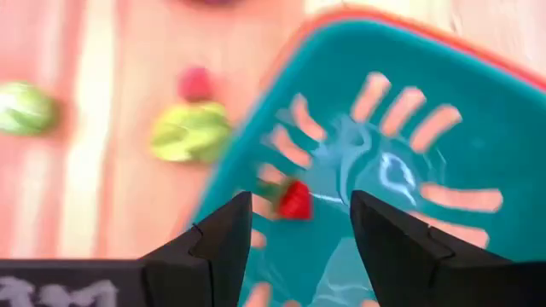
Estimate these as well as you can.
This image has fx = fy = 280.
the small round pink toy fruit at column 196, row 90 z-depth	9.5 inches
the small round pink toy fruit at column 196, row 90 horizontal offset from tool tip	3.1 inches left
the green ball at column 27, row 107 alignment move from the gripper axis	9.0 inches left; 0.4 inches up
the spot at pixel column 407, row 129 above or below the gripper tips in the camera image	above
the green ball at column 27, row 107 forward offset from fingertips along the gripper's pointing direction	5.7 inches
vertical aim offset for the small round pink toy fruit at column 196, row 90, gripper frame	0.9 inches up
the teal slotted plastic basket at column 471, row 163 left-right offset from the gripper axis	5.5 inches right
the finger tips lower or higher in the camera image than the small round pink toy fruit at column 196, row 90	lower
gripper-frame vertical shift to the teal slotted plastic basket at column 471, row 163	0.9 inches down
